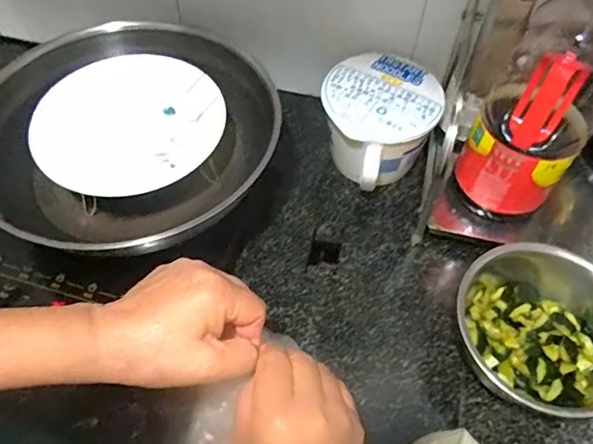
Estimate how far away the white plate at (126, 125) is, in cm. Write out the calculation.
Opposite edges: (28, 125), (225, 125)
True size ≈ 21.6 cm
Size in pixels = 225 - 28 = 197 px
Focal length ≈ 520 px
Distance = focal length * true size / size in pixels = 520 * 21.6 / 197 = 57.0 cm
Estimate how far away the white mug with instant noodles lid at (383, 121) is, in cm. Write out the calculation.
Opposite edges: (369, 52), (369, 191)
True size ≈ 18.2 cm
Size in pixels = 191 - 52 = 139 px
Distance = focal length * true size / size in pixels = 520 * 18.2 / 139 = 68.1 cm
